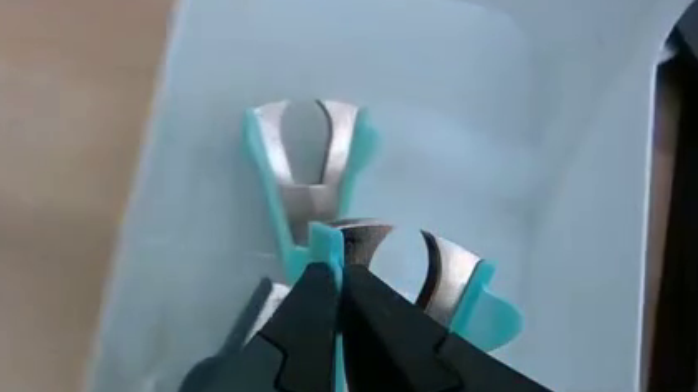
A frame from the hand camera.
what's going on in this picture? a black gripper is reaching into a pale plastic bin that holds teal staple removers with metal jaws.
From the camera, how far is the spot at pixel (311, 45)? About 21.0 centimetres
Quick one: depth of the teal staple remover at (304, 203)? About 16.9 centimetres
How far off is the spot at pixel (63, 122) from whoever took this picture? About 18.3 centimetres
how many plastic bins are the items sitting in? they're all in one bin.
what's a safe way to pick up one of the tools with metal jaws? hold it by the plastic sides and keep clear of the pointed metal tips.
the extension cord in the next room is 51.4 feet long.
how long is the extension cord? 51.4 feet
